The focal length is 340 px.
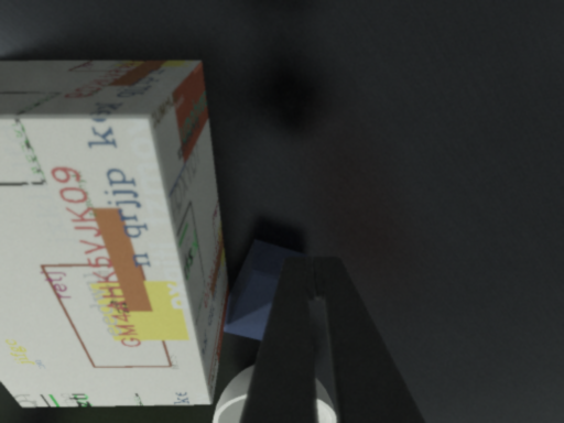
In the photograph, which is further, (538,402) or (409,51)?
(538,402)

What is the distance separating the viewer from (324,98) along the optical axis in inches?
5.76

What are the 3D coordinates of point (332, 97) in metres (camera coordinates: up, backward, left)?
(0.048, -0.146, -0.021)

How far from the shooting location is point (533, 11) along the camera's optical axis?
0.424ft

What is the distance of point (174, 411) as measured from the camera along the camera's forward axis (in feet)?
0.949

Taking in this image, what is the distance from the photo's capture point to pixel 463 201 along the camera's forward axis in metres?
0.176

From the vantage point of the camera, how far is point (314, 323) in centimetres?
22.8

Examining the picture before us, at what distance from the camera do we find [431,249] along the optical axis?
194mm

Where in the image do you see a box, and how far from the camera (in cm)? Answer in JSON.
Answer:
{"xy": [108, 235], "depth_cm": 10.0}

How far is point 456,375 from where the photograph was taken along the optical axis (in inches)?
10.43

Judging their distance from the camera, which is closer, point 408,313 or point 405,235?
point 405,235

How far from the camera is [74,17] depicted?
5.04 inches

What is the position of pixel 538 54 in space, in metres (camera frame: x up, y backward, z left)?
(0.063, -0.138, -0.103)

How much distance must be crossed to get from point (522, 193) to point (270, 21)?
0.148 meters

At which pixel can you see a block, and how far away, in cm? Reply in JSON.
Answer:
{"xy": [256, 290], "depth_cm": 17.3}

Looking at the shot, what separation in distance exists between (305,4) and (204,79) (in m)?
0.049

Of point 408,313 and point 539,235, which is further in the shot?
point 408,313

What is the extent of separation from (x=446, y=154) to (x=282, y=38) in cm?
9.2

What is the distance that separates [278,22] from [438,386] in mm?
284
